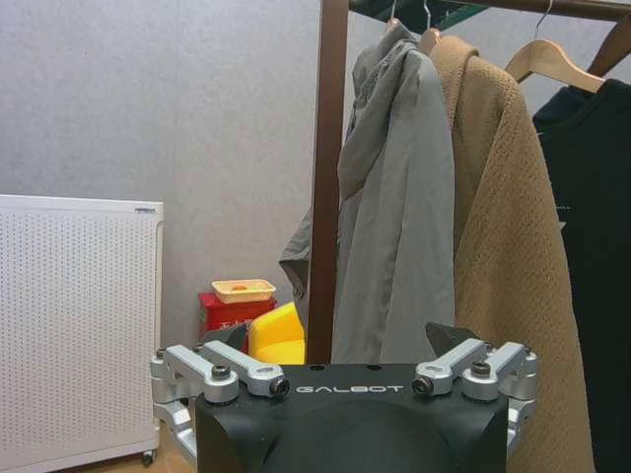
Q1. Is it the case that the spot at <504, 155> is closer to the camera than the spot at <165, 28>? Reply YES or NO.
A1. YES.

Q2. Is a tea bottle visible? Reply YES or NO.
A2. NO.

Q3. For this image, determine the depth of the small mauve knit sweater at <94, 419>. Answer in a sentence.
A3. This photo doesn't show any small mauve knit sweater.

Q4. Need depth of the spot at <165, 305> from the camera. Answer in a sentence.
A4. It's 1902 millimetres away.

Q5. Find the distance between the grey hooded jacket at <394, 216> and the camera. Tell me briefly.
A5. Estimated at 381 millimetres.

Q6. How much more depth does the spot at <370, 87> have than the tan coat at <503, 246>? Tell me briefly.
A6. Just about 109 millimetres.

